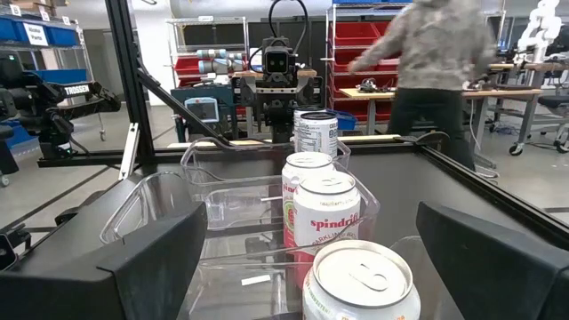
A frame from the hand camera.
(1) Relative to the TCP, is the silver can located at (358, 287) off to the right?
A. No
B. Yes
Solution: B
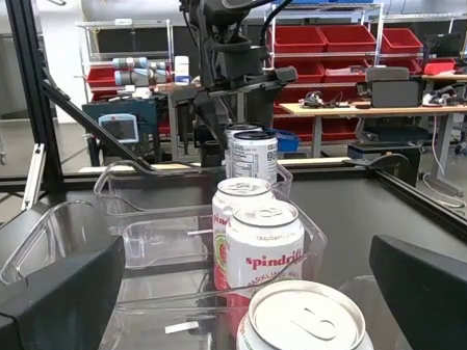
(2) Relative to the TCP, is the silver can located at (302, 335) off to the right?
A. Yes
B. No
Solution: A
